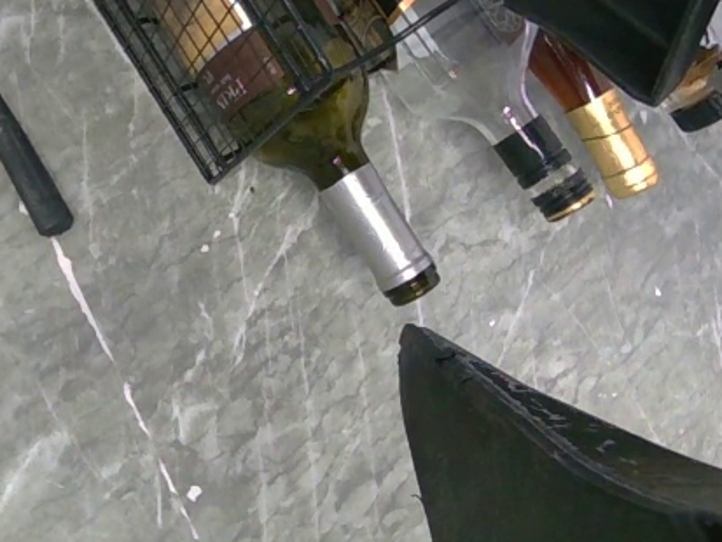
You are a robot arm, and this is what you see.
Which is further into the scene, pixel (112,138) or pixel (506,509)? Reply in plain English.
As for pixel (112,138) and pixel (506,509), the farther away is pixel (112,138).
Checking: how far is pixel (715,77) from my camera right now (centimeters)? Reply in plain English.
The z-distance from the camera to pixel (715,77) is 31.2 centimeters.
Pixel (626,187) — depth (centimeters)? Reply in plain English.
The estimated depth of pixel (626,187) from the camera is 48.8 centimeters.
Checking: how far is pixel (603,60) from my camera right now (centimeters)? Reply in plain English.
Relative to the camera, pixel (603,60) sits at a depth of 30.7 centimeters.
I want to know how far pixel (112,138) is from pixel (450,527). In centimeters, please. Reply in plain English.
A straight line from pixel (112,138) to pixel (450,527) would be 30.3 centimeters long.
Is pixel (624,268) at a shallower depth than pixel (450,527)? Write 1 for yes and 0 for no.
0
